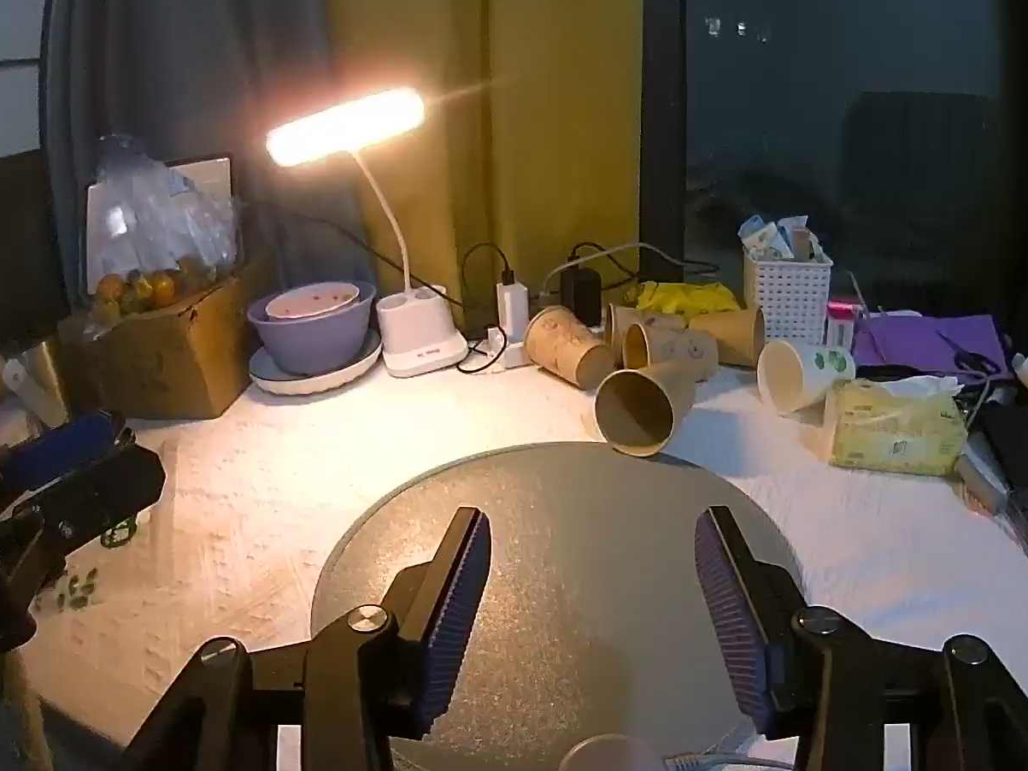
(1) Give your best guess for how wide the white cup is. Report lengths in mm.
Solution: 62 millimeters
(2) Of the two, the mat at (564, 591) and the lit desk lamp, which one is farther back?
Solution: the lit desk lamp
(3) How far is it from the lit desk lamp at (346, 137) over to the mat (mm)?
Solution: 426 millimeters
